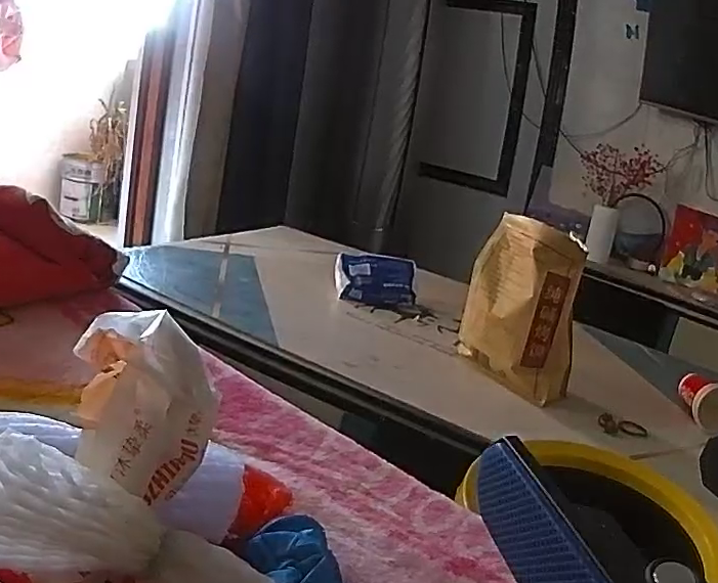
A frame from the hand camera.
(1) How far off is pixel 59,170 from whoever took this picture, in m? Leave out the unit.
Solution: 2.91
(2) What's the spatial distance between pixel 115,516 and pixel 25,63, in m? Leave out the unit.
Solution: 2.71
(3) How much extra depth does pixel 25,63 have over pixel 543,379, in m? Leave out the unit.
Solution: 1.36
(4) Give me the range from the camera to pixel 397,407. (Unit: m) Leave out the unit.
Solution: 0.86
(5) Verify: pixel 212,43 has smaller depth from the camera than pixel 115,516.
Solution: no
